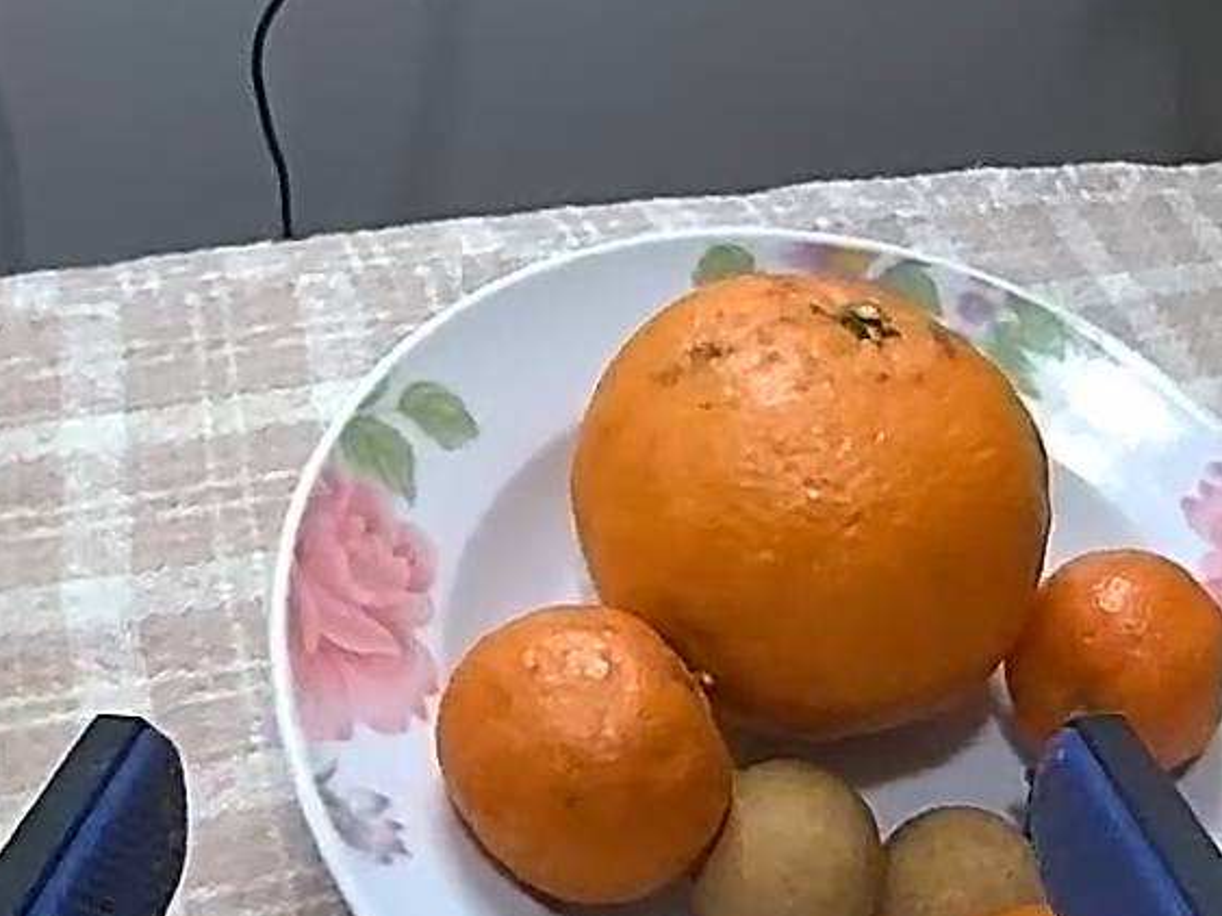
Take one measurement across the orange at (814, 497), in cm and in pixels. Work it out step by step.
True size ~ 7.2 cm
Opposite edges: (639, 331), (992, 665)
Size in pixels = sqrt((992 - 639)**2 + (665 - 331)**2) = 486 px
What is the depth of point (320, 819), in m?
0.155
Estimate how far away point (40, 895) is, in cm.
8.7
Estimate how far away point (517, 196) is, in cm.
53.2
